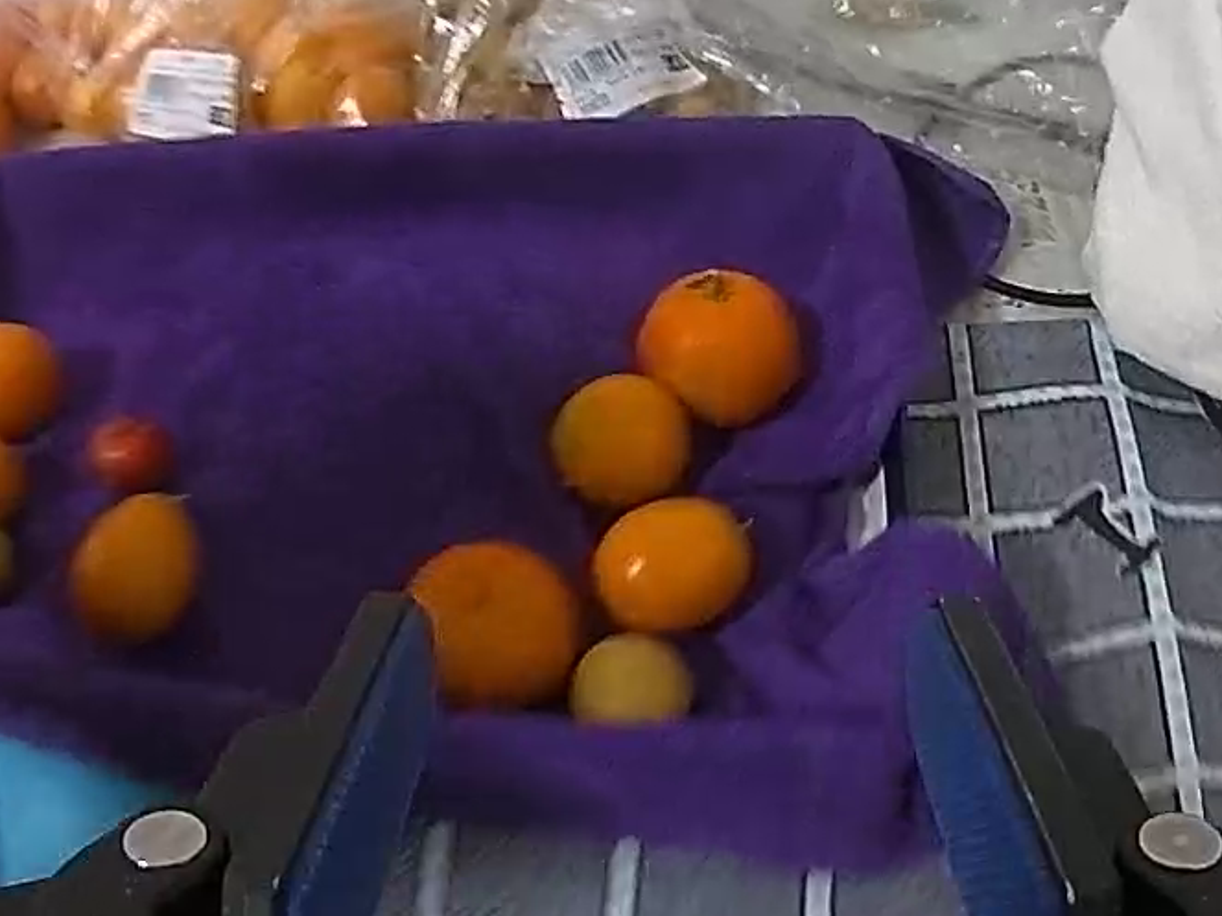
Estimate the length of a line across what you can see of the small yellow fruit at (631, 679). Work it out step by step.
Real span: about 2.6 cm
Edge pixels: (572, 679), (692, 679)
Span in pixels = 692 - 572 = 120 px
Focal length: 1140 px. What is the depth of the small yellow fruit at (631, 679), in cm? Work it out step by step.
Distance = focal length * real span / span in pixels = 1140 * 2.6 / 120 = 24.7 cm
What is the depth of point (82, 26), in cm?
44.1
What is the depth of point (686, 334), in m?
0.30
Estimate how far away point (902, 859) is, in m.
0.23
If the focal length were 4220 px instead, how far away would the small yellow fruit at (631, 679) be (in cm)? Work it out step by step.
Distance = focal length * real span / span in pixels = 4220 * 2.6 / 120 = 91.4 cm
